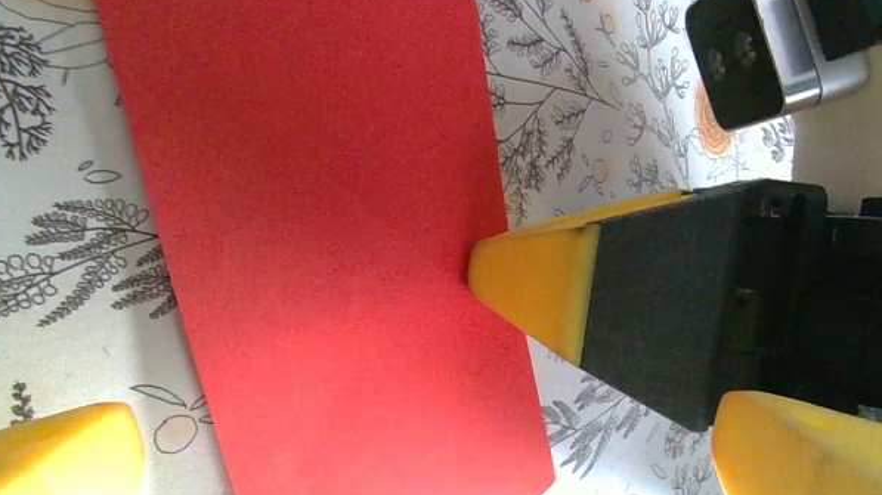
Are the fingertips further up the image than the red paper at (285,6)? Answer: No.
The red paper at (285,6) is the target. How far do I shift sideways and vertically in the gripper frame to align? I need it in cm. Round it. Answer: It's 3cm left and 6cm up.
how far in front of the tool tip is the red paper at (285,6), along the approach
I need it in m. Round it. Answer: 0.07m in the pointing direction.
